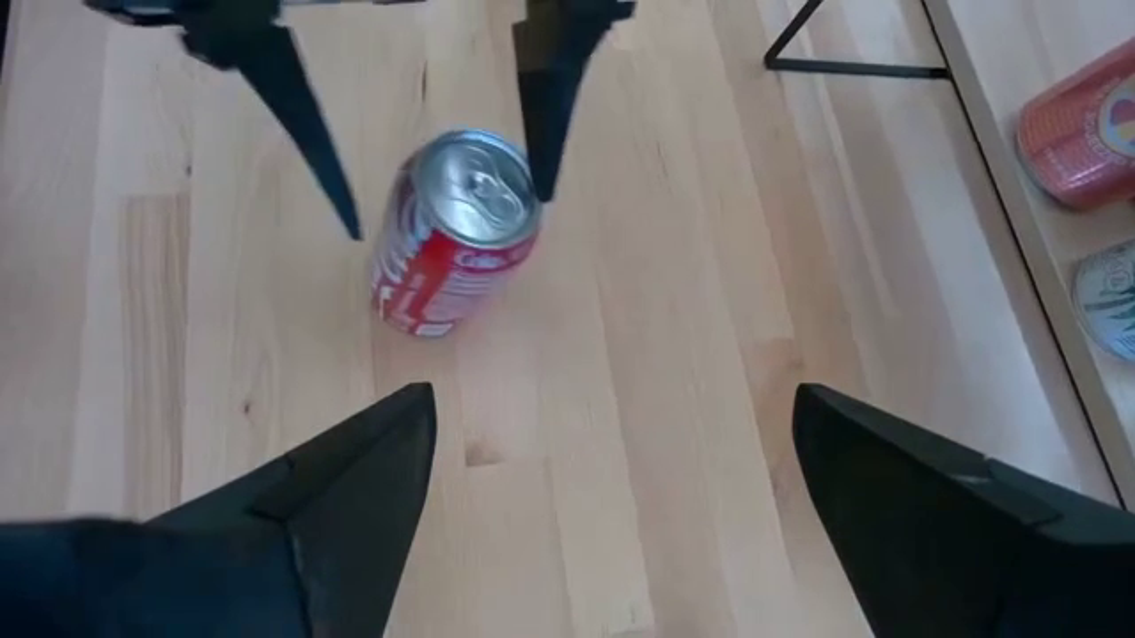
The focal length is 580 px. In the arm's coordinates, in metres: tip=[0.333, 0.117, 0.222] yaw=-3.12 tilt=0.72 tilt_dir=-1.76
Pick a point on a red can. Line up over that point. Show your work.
Red can: at (1077, 121)
Where the gripper would land: (508, 487)
Offset right in the image ≈ 0.239 m
Offset up in the image ≈ 0.157 m
Image right, in the arm's axes = (cos(yaw), sin(yaw)) = (cos(-3.12), sin(-3.12)) = (-1.000, -0.022)
Image up, in the arm's axes = (-sin(yaw), cos(yaw)) = (0.022, -1.000)
Move = offset right · image right + offset up · image up = 0.239 · (-1.000, -0.022) + 0.157 · (0.022, -1.000) = (-0.236, -0.162) m
New position = tip + move = (0.333, 0.117) + (-0.236, -0.162) = (0.097, -0.045) m
Distance to move = √((-0.236)² + (-0.162)²) = 0.286 m
Already lined up (within 0.02 m)? 0.286 ≥ 0.02, so no
